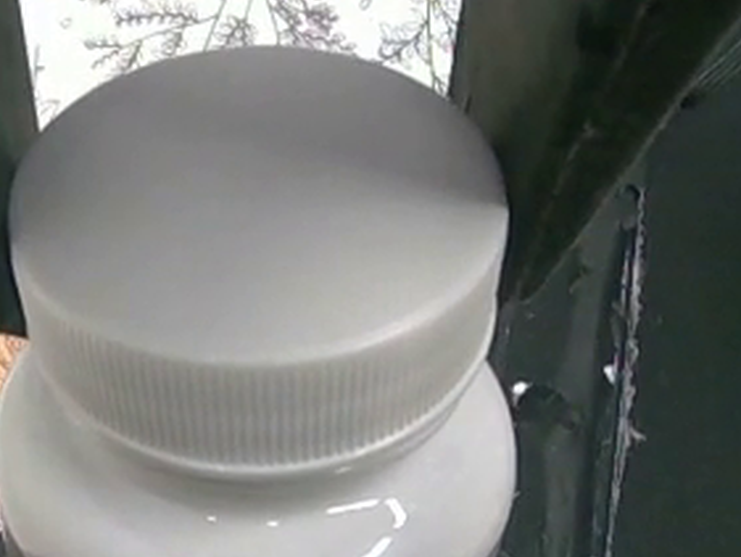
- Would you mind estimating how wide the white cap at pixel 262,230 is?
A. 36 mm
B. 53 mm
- A. 36 mm
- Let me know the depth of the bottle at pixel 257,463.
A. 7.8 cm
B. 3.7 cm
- A. 7.8 cm
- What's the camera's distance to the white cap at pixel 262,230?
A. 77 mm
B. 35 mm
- A. 77 mm
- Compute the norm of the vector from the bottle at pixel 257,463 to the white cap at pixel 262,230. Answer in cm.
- 1.7 cm
